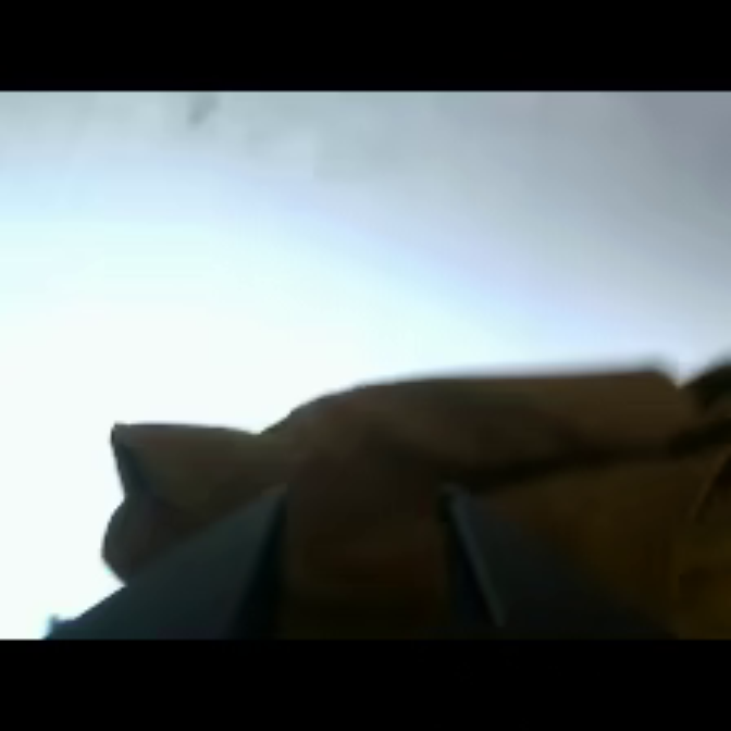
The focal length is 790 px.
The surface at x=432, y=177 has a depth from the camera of 34 cm.
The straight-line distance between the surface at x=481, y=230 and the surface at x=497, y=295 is 3 cm.
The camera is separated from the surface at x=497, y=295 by 32 cm.
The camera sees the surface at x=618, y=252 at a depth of 34 cm.
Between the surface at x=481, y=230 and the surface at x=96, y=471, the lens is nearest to the surface at x=96, y=471.
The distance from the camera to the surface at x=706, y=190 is 36 cm.
